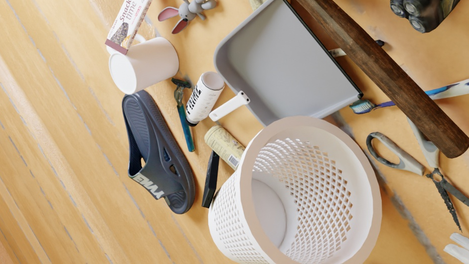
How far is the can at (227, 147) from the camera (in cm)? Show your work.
Edge pixels: (207, 130), (240, 161)
True span ≈ 7.3 cm
Apparent span = √((240 - 207)² + (161 - 130)²) = 45 px
Focal length ≈ 460 px
Depth = focal length × true span / apparent span = 460 × 7.3 / 45 = 74.6 cm
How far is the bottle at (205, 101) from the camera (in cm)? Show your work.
Edge pixels: (216, 72), (189, 125)
True span ≈ 9.7 cm
Apparent span = √((216 - 189)² + (125 - 72)²) = 59 px
Depth = focal length × true span / apparent span = 460 × 9.7 / 59 = 75.6 cm
